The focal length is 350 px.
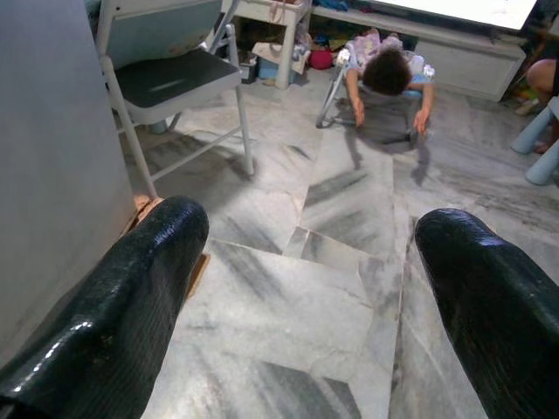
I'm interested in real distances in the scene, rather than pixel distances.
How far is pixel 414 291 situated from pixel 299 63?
4.059ft

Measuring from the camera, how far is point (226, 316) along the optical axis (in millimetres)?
878

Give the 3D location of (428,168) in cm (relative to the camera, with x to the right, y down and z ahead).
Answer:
(60.5, -15.9, 142.6)

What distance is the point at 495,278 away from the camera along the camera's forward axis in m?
0.070

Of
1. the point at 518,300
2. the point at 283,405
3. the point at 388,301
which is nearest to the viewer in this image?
the point at 518,300

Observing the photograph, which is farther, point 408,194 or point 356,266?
point 408,194

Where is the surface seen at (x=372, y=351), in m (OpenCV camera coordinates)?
(0.226, 0.350, 0.855)

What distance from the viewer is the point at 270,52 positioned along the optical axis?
1705mm

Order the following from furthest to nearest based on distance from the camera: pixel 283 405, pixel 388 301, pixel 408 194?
pixel 408 194 > pixel 388 301 > pixel 283 405

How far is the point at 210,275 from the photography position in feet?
3.126

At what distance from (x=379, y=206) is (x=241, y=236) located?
1.627 ft

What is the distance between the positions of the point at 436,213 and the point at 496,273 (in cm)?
3.2

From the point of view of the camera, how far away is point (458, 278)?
0.082 metres

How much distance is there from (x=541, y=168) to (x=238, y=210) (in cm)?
123.3

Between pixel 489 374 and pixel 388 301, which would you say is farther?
pixel 388 301

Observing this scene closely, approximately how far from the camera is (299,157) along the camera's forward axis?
1.369 meters

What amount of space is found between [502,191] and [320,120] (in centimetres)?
78.9

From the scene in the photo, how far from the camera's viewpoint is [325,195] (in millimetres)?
1233

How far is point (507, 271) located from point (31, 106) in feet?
1.742

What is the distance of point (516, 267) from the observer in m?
0.068

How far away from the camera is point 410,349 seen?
867 millimetres

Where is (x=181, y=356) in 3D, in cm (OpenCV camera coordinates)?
(-22.3, 33.9, 80.0)

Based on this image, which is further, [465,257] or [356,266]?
[356,266]
